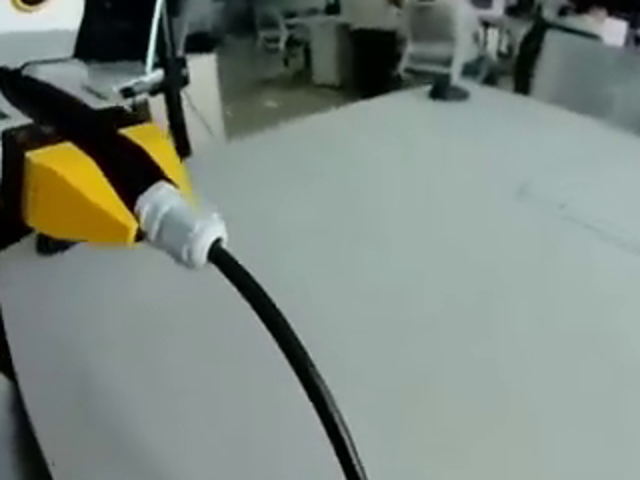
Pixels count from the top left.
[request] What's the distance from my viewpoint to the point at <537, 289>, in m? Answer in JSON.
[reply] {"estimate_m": 0.350}
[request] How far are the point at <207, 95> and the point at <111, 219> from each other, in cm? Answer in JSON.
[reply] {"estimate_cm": 202.5}
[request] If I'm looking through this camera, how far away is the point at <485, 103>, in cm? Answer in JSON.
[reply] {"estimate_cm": 92.1}
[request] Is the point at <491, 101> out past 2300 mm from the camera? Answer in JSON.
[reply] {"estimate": false}
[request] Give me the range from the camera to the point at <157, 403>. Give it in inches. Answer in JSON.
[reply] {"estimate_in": 10.5}
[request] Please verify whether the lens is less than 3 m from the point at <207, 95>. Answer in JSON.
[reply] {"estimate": true}
